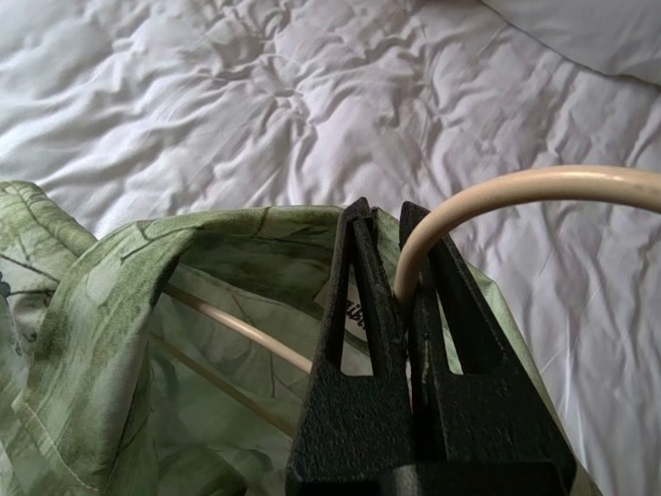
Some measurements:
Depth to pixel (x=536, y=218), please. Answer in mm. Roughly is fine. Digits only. 616
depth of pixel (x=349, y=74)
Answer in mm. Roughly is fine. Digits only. 645
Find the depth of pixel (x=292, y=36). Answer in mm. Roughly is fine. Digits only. 652
